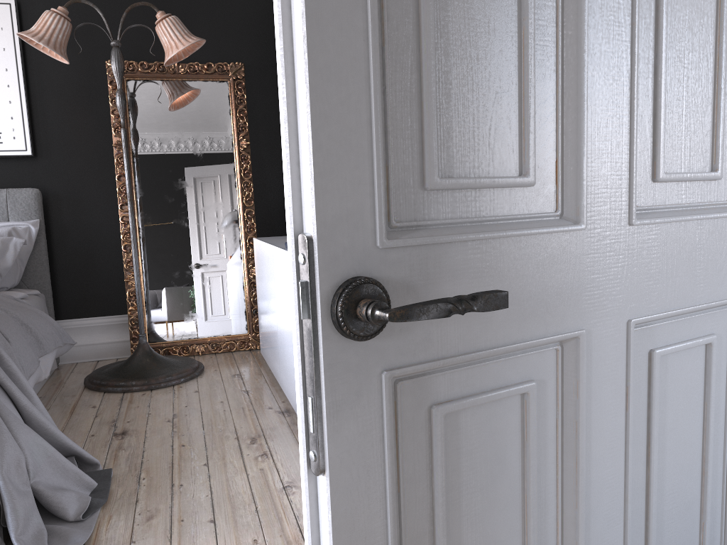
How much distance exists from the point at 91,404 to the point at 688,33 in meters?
3.56

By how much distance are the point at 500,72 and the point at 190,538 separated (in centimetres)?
189

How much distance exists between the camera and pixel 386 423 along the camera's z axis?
0.80m

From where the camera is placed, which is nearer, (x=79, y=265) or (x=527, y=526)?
(x=527, y=526)

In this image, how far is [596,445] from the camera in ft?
3.40

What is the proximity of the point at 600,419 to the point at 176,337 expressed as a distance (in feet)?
13.5

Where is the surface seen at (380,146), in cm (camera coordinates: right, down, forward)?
(2, -17, 76)

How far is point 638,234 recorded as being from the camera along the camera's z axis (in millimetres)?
1043

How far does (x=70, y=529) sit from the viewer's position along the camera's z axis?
7.20 ft

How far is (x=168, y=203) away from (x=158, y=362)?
124 centimetres

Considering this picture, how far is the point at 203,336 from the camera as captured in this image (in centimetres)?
479

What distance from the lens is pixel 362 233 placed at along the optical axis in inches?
30.1

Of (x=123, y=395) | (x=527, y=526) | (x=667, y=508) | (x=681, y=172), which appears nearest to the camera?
(x=527, y=526)

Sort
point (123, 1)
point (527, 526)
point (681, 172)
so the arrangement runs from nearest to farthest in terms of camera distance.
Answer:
point (527, 526)
point (681, 172)
point (123, 1)

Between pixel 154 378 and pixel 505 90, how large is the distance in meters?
3.53

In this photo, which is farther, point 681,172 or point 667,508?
point 667,508

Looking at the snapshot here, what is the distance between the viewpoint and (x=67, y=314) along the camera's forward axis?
469 cm

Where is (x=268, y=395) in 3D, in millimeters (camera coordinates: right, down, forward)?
(-558, 651, 3707)

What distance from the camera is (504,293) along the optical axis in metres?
0.78

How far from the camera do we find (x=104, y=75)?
4.57 m

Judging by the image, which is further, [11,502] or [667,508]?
[11,502]

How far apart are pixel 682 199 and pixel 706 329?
10.5 inches

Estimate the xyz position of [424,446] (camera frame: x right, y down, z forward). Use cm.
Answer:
(8, 22, 87)
